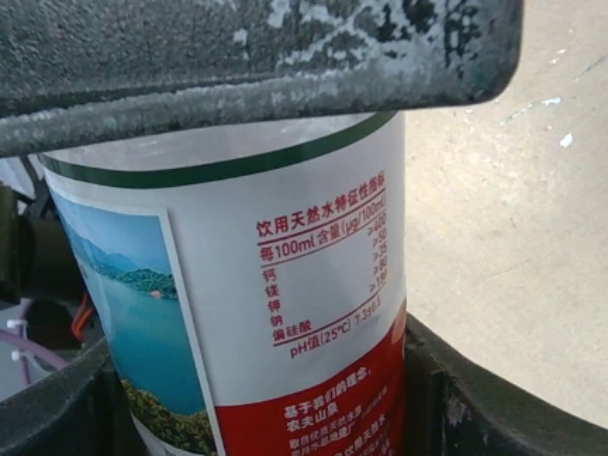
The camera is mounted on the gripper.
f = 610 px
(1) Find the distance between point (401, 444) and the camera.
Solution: That's 0.12 metres.
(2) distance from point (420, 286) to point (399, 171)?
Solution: Around 0.25 metres.
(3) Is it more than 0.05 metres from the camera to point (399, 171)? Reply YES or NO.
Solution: YES
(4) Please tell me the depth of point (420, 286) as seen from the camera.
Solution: I'd estimate 0.33 metres.
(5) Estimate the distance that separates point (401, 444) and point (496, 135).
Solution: Estimated: 0.24 metres.
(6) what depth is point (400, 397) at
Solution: It's roughly 0.11 metres from the lens.
